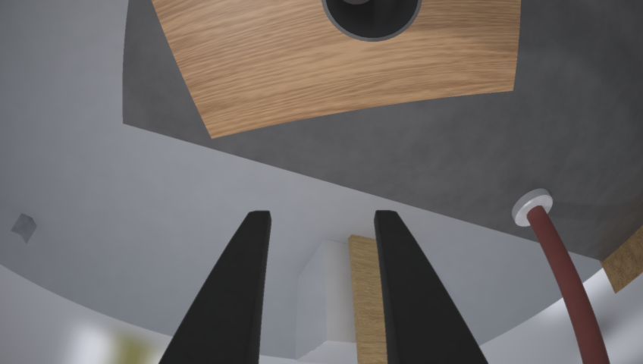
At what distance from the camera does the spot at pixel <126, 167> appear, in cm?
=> ~136.2 centimeters.
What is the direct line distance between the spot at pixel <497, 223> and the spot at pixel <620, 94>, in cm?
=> ~35.7 centimeters.
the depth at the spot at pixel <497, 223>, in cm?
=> ~51.6 centimeters.
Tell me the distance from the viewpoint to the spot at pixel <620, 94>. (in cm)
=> ~30.2 centimeters.
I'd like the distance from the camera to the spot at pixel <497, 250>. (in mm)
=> ~1970 millimeters.
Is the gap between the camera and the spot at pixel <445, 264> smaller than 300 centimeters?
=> Yes.
